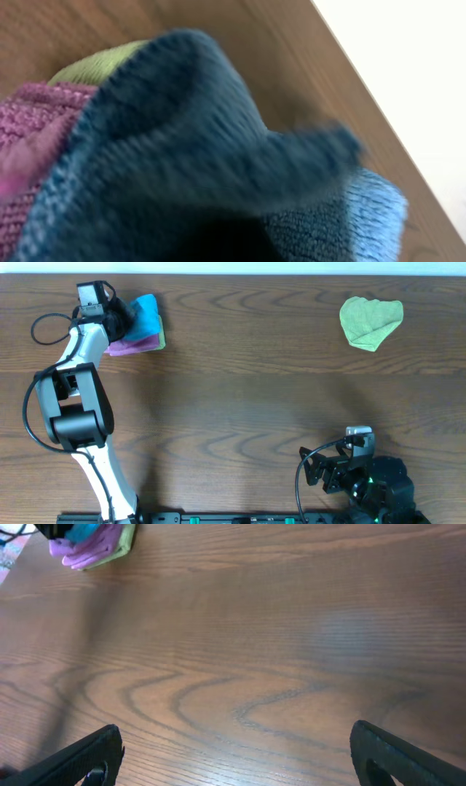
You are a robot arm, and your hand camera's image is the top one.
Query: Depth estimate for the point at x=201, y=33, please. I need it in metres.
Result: Looks like 0.13 m.
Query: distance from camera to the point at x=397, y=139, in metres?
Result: 0.31 m, roughly.
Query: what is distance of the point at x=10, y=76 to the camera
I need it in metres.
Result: It's roughly 0.10 m from the lens.
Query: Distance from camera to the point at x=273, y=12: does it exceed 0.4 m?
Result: No
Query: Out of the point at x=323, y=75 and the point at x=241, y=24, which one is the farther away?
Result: The farther one is the point at x=323, y=75.
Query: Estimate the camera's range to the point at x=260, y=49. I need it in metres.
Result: 0.19 m.
